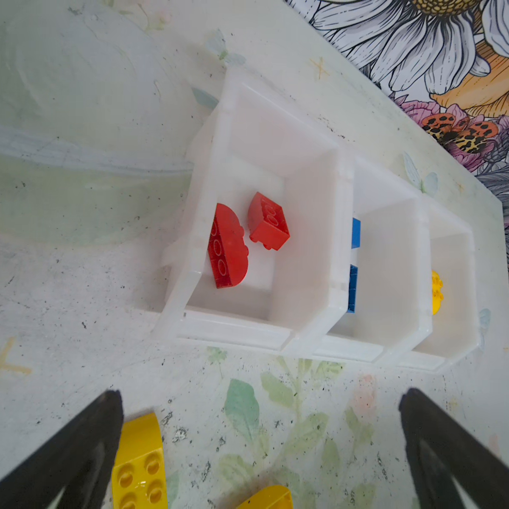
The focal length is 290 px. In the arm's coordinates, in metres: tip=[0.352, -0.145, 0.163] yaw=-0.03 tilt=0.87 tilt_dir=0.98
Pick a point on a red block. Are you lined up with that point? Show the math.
Red block: at (266, 214)
Where the gripper would land if lowered vertically: (153, 360)
Error right in the picture ≈ 0.084 m
Error up in the picture ≈ 0.116 m
Picture right, in the arm's axes = (cos(yaw), sin(yaw)) = (cos(-0.03), sin(-0.03)) = (1.000, -0.030)
Picture up, in the arm's axes = (-sin(yaw), cos(yaw)) = (0.030, 1.000)
Move = error right * picture right + error up * picture up = 0.084 * (1.000, -0.030) + 0.116 * (0.030, 1.000) = (0.087, 0.113) m
New position = tip + move = (0.352, -0.145) + (0.087, 0.113) = (0.439, -0.032) m
Length of the move = sqrt(0.087^2 + 0.113^2) = 0.143 m
Lined up (within 0.02 m)? 0.143 >= 0.02, so no
